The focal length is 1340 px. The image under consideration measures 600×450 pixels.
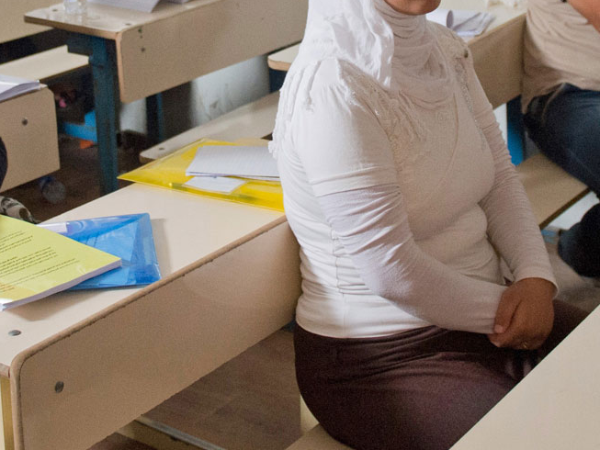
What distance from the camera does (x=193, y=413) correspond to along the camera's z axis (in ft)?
9.51

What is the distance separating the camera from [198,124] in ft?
15.1

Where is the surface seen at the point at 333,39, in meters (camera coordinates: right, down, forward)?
(0.05, -0.27, 1.99)

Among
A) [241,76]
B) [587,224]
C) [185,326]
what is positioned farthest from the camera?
[241,76]

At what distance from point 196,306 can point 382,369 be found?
29 centimetres

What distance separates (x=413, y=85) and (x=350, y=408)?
1.61 ft

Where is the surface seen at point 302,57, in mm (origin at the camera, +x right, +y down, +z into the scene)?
(3, -253, 2022)

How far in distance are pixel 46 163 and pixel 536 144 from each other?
4.05ft

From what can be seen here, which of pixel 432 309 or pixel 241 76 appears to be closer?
pixel 432 309

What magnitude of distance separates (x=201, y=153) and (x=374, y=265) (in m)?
0.54

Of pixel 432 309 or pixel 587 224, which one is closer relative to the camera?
pixel 432 309

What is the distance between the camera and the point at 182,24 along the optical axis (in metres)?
3.50

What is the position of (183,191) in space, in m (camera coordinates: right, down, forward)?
(-0.19, -0.06, 2.22)

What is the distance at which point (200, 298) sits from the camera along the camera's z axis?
1939mm

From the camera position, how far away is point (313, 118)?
1.93m

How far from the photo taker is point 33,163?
2923 mm

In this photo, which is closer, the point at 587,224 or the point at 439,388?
the point at 439,388

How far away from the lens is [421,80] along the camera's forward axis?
206 centimetres

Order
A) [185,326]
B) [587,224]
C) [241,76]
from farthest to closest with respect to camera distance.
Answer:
[241,76], [587,224], [185,326]

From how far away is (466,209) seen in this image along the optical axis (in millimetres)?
2128

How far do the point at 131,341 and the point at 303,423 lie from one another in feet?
1.74

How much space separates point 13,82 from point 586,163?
1307mm

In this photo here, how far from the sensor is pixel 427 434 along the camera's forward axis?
1.90 metres
